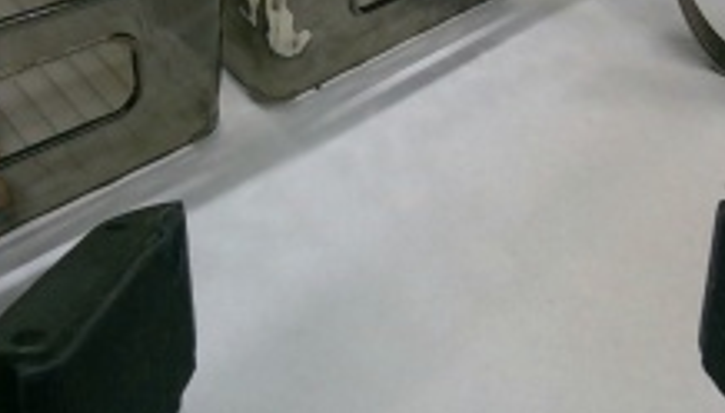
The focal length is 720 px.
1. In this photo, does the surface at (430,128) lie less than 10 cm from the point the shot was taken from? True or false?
false
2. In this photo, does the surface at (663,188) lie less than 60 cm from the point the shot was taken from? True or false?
true
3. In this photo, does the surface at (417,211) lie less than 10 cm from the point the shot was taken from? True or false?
false
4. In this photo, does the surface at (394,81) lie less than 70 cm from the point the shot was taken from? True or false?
true
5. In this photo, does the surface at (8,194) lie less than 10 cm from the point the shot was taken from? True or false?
false
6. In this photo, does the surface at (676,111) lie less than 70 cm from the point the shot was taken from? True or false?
true
